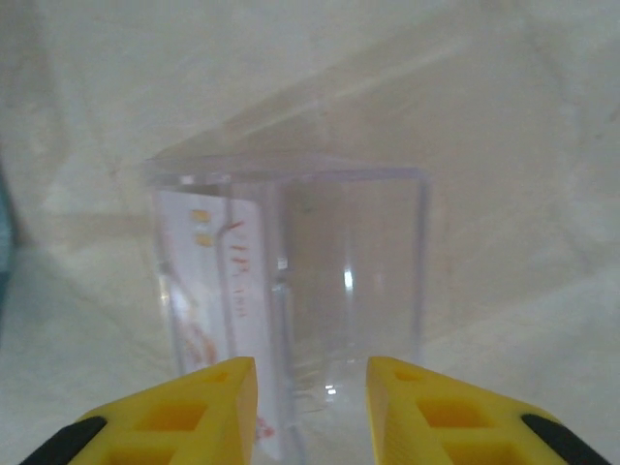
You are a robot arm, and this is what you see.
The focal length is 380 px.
Input: How much more depth does the spot at (537, 18) have than the spot at (190, 417), in cm? Just the number.
Output: 6.4
Input: Compute the depth of the spot at (93, 44) in camera coordinates. Measure in cm. Just the number.
Output: 12.6
Input: How far away from the viewer does the spot at (504, 117) sit, in cm? Just the number.
Output: 14.4
Input: Next, the distance between the spot at (504, 117) and the spot at (197, 128). Measure in cm. Just the number.
Output: 11.5
Input: Please give distance of the spot at (192, 299) from the spot at (537, 18). Measure in cm. Just the number.
Output: 16.6
Input: The spot at (127, 328) is less than 9 cm from camera, true?
Output: nope
Input: Say the depth of the spot at (197, 128). Measure in cm. Just the number.
Output: 13.6
Input: Camera distance of the spot at (192, 299), in cm? Just the number.
Output: 15.3
